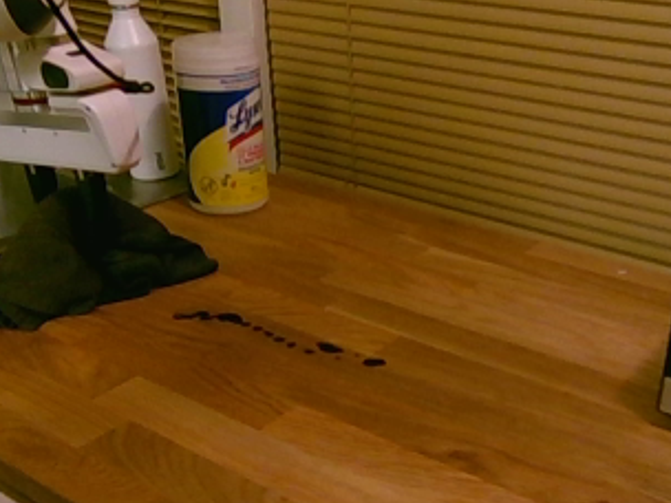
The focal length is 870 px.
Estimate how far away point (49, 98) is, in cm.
81.8
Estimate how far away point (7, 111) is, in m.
0.876
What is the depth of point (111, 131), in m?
0.817
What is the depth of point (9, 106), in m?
0.868
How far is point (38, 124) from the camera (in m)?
0.862
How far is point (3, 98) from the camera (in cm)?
86.6
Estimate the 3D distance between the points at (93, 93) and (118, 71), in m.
0.034
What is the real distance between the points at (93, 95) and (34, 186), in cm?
15.7
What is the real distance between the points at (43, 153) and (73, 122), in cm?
6.2
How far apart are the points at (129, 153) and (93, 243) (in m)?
0.118
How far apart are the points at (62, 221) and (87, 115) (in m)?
0.162
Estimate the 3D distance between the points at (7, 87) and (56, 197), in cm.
13.5
